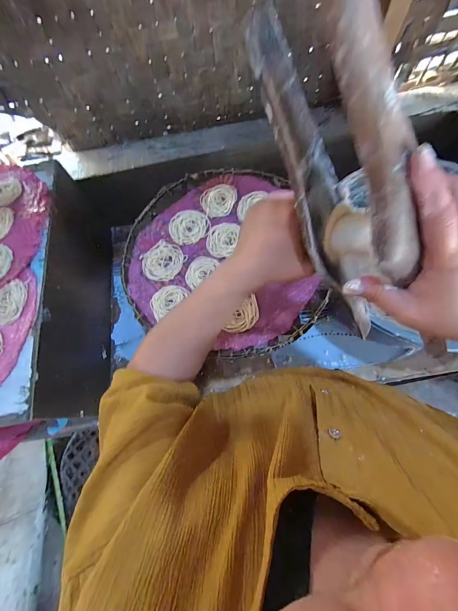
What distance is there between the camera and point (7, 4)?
49.5 cm

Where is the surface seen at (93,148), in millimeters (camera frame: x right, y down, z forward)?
(-394, -458, 784)

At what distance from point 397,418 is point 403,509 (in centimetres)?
9.6

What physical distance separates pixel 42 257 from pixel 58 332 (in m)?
0.14

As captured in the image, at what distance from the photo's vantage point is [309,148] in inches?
7.71

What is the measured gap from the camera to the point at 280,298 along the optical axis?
1.480ft

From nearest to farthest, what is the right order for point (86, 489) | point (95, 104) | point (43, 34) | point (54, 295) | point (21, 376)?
point (86, 489) < point (21, 376) < point (54, 295) < point (43, 34) < point (95, 104)

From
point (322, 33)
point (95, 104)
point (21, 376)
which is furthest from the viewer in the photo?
point (95, 104)

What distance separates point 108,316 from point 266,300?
0.42m

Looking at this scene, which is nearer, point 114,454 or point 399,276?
point 399,276

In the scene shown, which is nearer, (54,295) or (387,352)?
(54,295)

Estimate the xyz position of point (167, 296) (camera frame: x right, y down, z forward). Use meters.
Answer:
(-0.107, -0.016, 0.467)

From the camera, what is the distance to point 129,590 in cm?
14.7

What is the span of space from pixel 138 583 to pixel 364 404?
9.89 inches

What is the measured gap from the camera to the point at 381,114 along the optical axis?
140 millimetres

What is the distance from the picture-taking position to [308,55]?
63.8cm

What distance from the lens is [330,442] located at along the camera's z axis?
0.782 ft

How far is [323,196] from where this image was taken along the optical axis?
0.720 ft

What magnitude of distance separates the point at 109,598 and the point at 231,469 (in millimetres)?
101

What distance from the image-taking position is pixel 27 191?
54.1cm

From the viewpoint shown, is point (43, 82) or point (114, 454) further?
point (43, 82)

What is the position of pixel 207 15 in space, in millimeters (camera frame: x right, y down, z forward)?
(-44, -590, 547)

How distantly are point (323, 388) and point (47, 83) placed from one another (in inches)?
34.46
